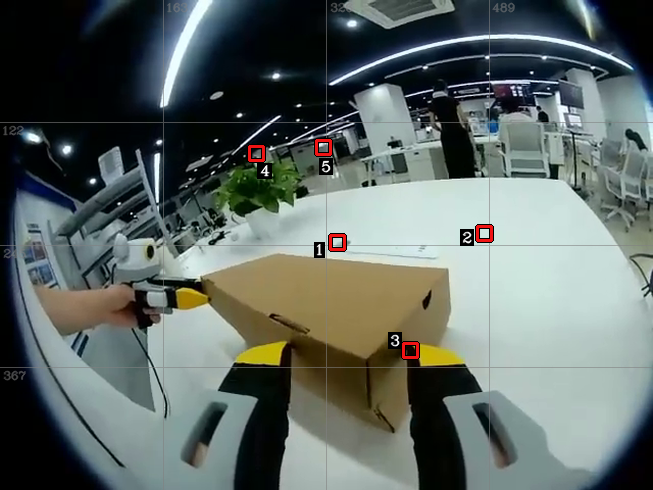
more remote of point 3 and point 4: point 4
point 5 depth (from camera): 555 centimetres
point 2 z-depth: 39 centimetres
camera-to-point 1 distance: 59 centimetres
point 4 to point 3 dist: 615 centimetres
